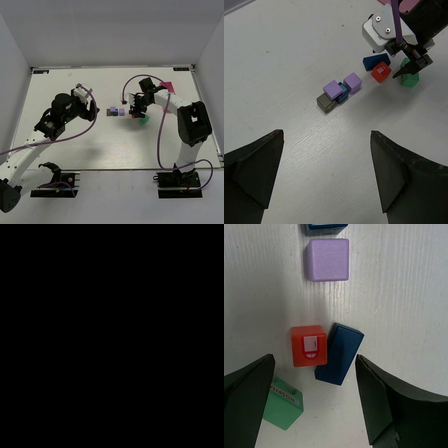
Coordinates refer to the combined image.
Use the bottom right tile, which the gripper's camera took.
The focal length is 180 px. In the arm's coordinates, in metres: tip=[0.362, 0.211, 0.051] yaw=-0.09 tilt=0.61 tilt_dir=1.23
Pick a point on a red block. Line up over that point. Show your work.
Red block: at (308, 346)
Going straight down, the gripper lands at: (312, 354)
Error right in the picture ≈ -0.004 m
Error up in the picture ≈ 0.009 m
Picture right, in the arm's axes = (cos(yaw), sin(yaw)) = (cos(-0.09), sin(-0.09)) = (0.996, -0.090)
Picture up, in the arm's axes = (-sin(yaw), cos(yaw)) = (0.090, 0.996)
Move = error right · picture right + error up · picture up = -0.004 · (0.996, -0.090) + 0.009 · (0.090, 0.996) = (-0.003, 0.009) m
New position = tip + move = (0.362, 0.211) + (-0.003, 0.009) = (0.359, 0.220) m
Length of the move = √((-0.003)² + 0.009²) = 0.009 m
Lined up already (within 0.02 m)? 0.009 < 0.02, so yes
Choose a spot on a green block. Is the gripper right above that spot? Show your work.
Green block: at (283, 404)
Going straight down, the gripper lands at: (312, 354)
Error right in the picture ≈ -0.028 m
Error up in the picture ≈ -0.050 m
Picture right, in the arm's axes = (cos(yaw), sin(yaw)) = (cos(-0.09), sin(-0.09)) = (0.996, -0.090)
Picture up, in the arm's axes = (-sin(yaw), cos(yaw)) = (0.090, 0.996)
Move = error right · picture right + error up · picture up = -0.028 · (0.996, -0.090) + (-0.050) · (0.090, 0.996) = (-0.032, -0.047) m
New position = tip + move = (0.362, 0.211) + (-0.032, -0.047) = (0.330, 0.164) m
Length of the move = √((-0.032)² + (-0.047)²) = 0.057 m
Lined up (within 0.02 m)? 0.057 ≥ 0.02, so no
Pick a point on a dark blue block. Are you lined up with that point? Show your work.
Dark blue block: at (339, 353)
Going straight down, the gripper lands at: (312, 354)
Error right in the picture ≈ 0.028 m
Error up in the picture ≈ -0.007 m
Picture right, in the arm's axes = (cos(yaw), sin(yaw)) = (cos(-0.09), sin(-0.09)) = (0.996, -0.090)
Picture up, in the arm's axes = (-sin(yaw), cos(yaw)) = (0.090, 0.996)
Move = error right · picture right + error up · picture up = 0.028 · (0.996, -0.090) + (-0.007) · (0.090, 0.996) = (0.027, -0.009) m
New position = tip + move = (0.362, 0.211) + (0.027, -0.009) = (0.389, 0.202) m
Length of the move = √(0.027² + (-0.009)²) = 0.028 m
Lined up (within 0.02 m)? 0.028 ≥ 0.02, so no
